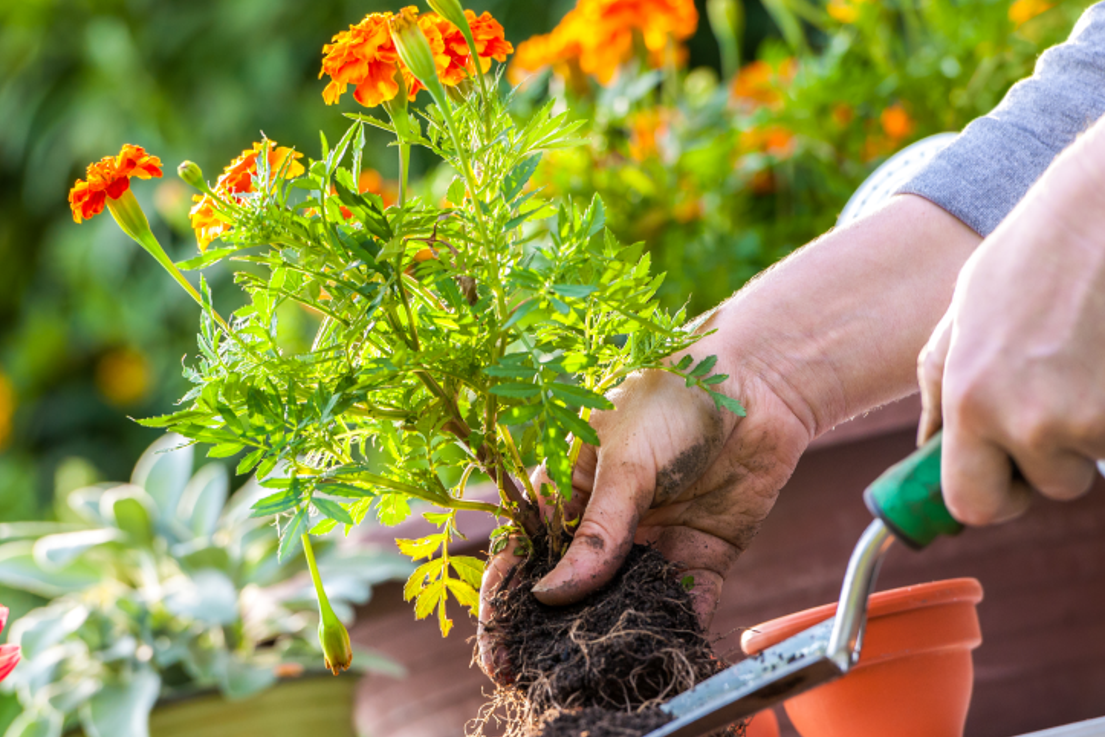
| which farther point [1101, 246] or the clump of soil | the clump of soil |
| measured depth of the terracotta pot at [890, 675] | 79 cm |
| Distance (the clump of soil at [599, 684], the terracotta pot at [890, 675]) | 13 cm |
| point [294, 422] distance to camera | 71 cm |
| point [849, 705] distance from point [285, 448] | 27 cm |
